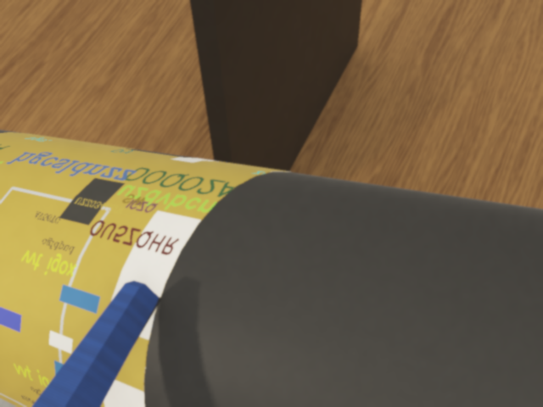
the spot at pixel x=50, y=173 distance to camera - 0.20 m
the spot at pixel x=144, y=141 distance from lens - 1.79 m
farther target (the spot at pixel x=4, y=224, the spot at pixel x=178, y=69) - The spot at pixel x=178, y=69
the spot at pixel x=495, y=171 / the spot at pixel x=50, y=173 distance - 1.62 m
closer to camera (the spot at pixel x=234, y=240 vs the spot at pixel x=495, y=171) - The spot at pixel x=234, y=240
